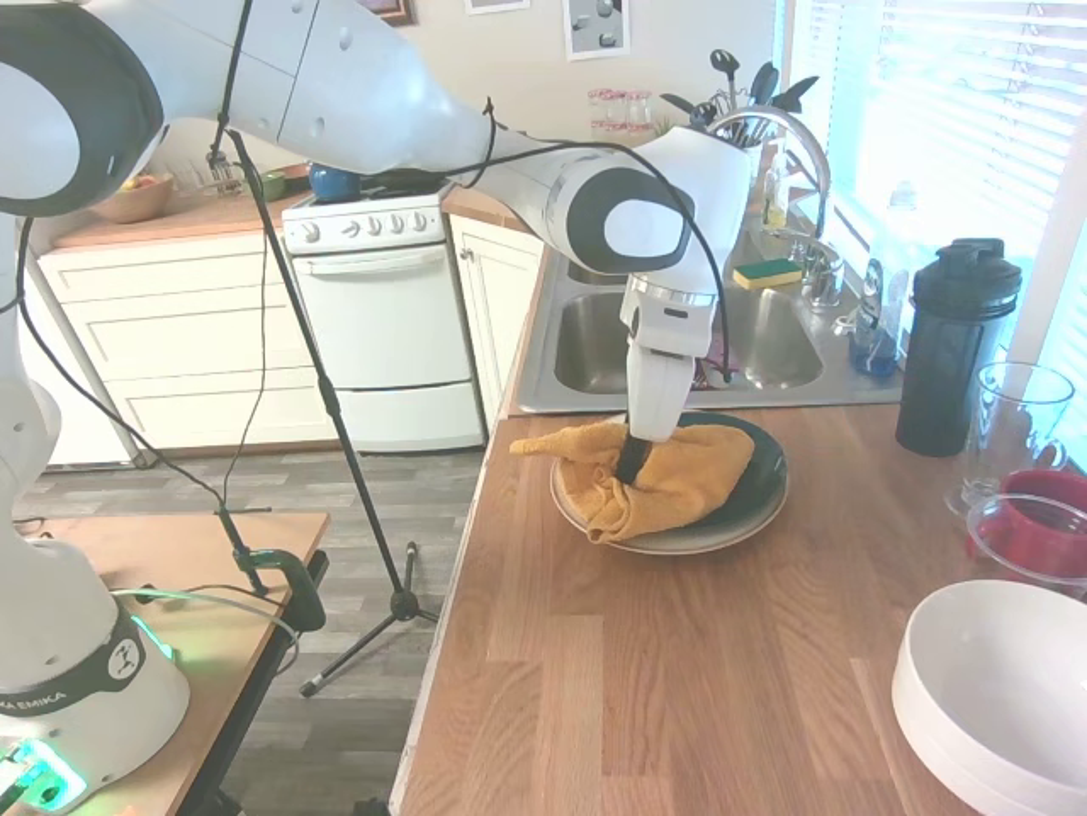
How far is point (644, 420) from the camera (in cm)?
57.4
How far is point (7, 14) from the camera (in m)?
0.334
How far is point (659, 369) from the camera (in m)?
0.562
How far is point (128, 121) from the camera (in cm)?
36.7
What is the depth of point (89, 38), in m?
0.351
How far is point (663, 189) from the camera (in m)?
0.521
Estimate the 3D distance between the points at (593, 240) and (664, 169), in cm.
8.4
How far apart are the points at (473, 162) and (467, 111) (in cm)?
4.1
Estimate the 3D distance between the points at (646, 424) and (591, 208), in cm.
18.8
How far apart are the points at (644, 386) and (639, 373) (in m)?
0.013
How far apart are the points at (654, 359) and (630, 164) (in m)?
0.160
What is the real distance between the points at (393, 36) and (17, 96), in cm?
20.9
